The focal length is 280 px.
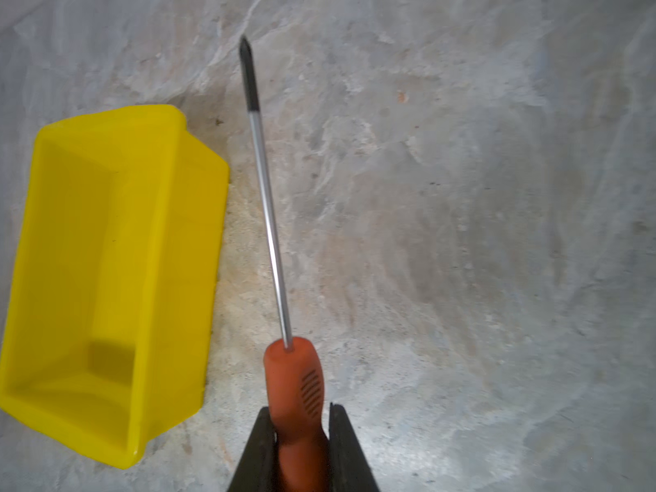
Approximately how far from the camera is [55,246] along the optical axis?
0.833 feet

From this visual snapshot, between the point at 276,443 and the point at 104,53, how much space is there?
0.481m

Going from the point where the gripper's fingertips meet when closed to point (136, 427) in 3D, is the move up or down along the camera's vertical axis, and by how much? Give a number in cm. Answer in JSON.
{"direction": "down", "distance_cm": 6.0}

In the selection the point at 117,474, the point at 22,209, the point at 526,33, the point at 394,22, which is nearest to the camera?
the point at 526,33

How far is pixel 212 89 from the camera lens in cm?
28.2

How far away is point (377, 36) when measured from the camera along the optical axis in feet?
0.772

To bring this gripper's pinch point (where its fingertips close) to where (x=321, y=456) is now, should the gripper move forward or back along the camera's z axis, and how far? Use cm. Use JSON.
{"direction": "back", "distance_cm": 2.6}

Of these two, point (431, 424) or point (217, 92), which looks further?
point (217, 92)

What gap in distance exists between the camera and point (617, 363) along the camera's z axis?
165 millimetres

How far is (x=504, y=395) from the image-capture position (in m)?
0.178

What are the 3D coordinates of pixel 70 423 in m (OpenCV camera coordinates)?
(-0.206, 0.133, 0.198)

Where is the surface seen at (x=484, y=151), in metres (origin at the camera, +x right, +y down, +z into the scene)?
(0.105, -0.060, 0.200)

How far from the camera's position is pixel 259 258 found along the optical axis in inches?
9.46

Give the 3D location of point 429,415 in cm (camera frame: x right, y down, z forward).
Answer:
(6.8, 10.8, 18.8)

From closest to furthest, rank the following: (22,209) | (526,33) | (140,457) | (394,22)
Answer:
(140,457), (526,33), (394,22), (22,209)

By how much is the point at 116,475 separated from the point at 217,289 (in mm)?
221

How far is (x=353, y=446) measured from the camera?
61mm

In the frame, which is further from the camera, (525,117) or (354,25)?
(354,25)

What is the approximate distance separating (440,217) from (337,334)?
0.361 feet

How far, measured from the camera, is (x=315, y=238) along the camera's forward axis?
0.747 ft

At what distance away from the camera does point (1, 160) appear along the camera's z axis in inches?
15.69

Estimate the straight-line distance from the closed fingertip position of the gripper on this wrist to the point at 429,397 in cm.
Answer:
13.1

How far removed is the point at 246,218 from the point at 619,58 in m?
0.269

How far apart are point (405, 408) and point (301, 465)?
0.507 ft

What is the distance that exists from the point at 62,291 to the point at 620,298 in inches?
17.64

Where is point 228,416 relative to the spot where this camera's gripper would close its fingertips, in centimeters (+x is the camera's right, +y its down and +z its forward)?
(-7.9, 8.6, 14.0)

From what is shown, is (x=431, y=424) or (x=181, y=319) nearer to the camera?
(x=431, y=424)
